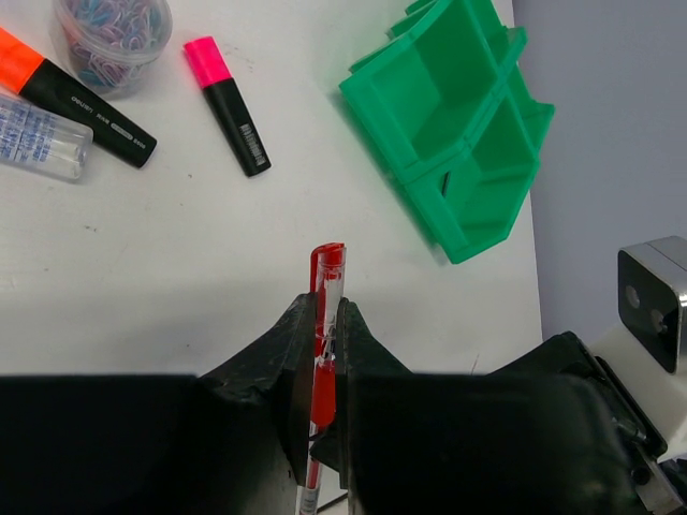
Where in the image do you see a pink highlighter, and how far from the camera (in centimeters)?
(229, 104), 31.3 centimeters

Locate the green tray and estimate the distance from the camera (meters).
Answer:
(472, 231), 0.500 meters

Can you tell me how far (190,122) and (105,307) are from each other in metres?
0.143

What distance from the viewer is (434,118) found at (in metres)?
0.499

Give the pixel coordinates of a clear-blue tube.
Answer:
(38, 136)

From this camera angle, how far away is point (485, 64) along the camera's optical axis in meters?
0.472

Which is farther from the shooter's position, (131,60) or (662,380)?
(131,60)

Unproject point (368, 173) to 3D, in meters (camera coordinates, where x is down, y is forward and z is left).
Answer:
(-0.091, 0.437, -0.026)

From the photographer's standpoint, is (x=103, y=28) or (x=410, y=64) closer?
(x=103, y=28)

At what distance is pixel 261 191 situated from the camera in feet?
1.132

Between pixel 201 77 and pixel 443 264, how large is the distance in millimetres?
341

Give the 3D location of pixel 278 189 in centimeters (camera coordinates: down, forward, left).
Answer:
(-6.1, 35.7, 5.5)

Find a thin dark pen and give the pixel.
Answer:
[443,185]

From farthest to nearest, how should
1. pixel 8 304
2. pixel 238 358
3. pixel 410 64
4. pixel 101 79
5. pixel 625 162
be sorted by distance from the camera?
1. pixel 625 162
2. pixel 410 64
3. pixel 101 79
4. pixel 8 304
5. pixel 238 358

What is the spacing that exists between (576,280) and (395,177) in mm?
428

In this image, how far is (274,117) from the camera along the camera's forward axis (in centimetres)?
35.9

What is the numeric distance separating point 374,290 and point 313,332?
31.4cm

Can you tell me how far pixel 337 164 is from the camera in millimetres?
407

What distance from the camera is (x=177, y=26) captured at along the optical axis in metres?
0.305

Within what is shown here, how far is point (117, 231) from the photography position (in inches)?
10.56

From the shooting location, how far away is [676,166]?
1.977 feet
